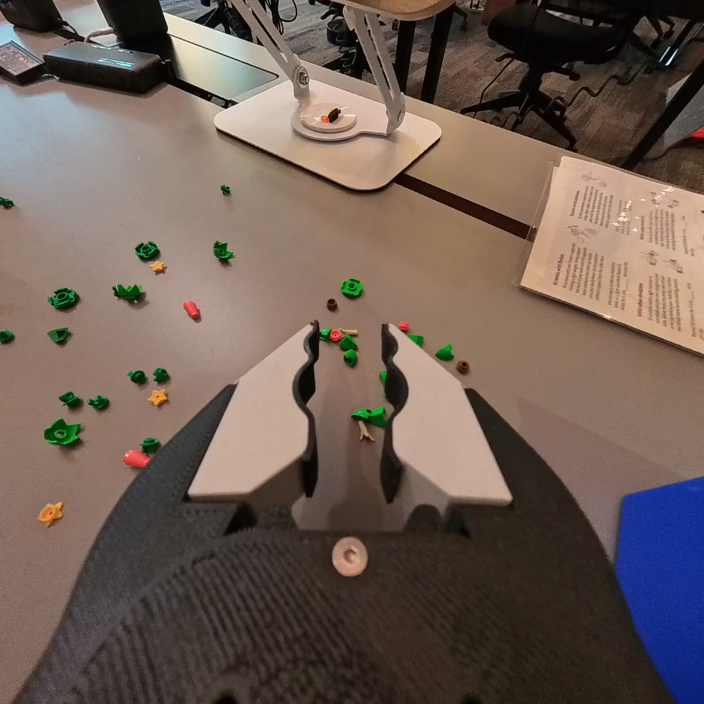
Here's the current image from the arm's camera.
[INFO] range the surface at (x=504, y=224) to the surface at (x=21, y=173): 0.45 m
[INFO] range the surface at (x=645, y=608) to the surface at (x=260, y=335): 0.22 m
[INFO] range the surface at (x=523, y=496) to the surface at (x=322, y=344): 0.15 m
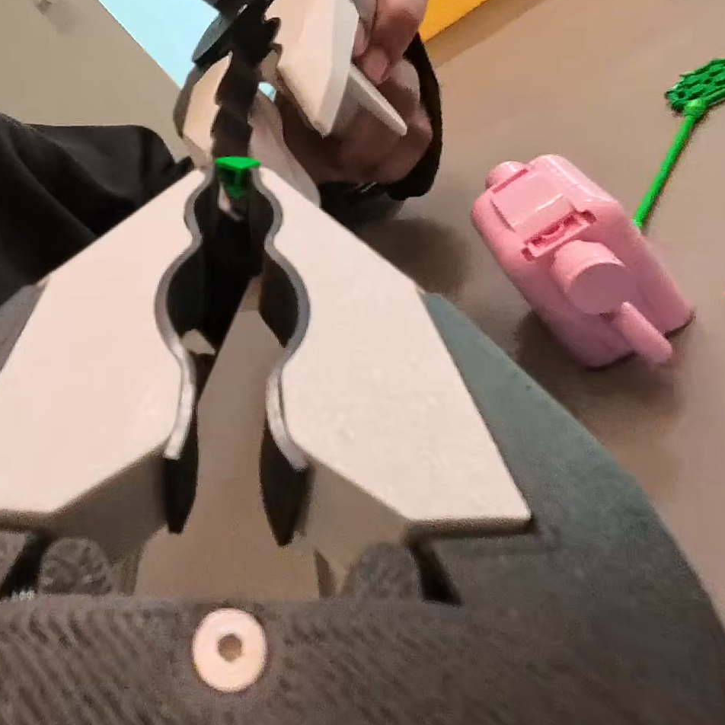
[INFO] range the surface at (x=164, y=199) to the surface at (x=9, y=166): 0.31 m
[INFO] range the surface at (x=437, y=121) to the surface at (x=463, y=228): 0.06 m
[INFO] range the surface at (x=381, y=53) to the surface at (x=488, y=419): 0.19 m
